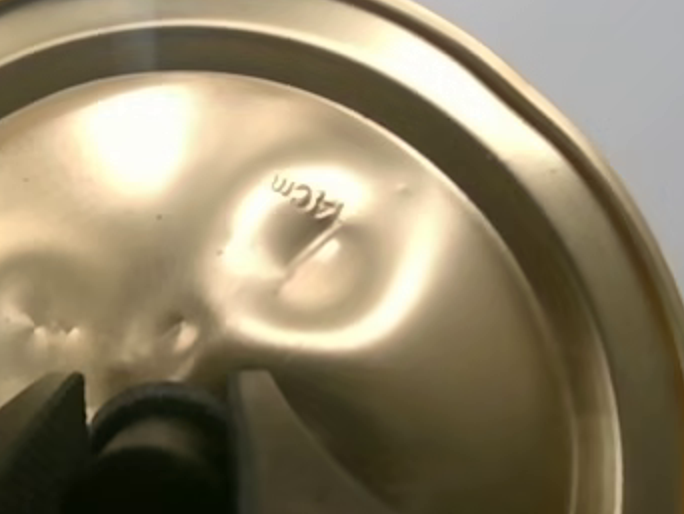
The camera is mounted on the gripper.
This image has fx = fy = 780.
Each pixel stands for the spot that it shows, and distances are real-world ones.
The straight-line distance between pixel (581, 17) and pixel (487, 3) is 5.2 cm.
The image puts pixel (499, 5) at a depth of 45.2 cm.
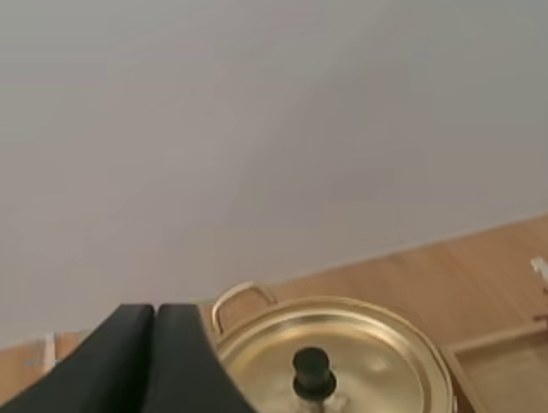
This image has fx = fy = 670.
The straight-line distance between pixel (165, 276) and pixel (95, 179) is 12.1 cm.
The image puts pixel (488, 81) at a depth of 57.9 cm.
